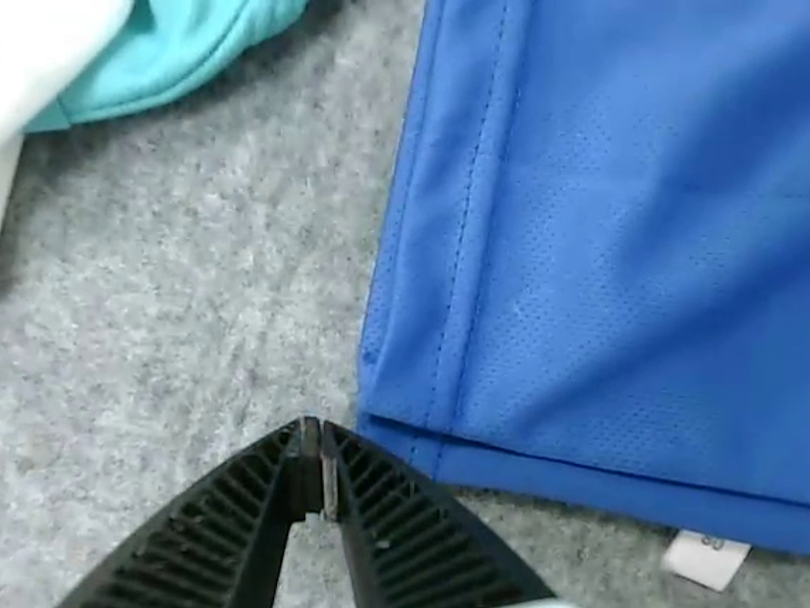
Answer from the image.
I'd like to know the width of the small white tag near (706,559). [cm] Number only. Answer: 1.4
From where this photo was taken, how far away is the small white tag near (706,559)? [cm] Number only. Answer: 13.4
